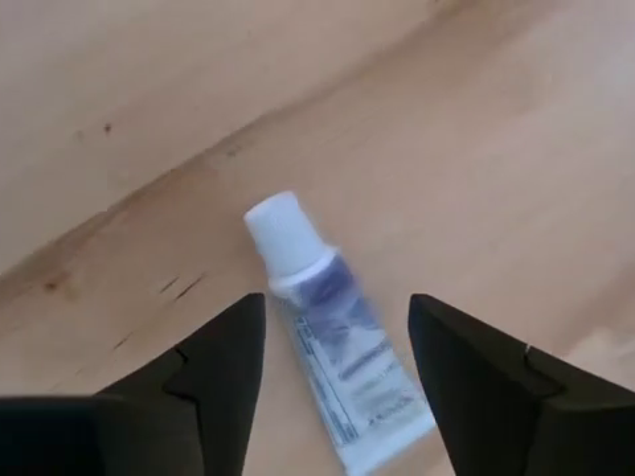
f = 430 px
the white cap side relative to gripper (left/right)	left
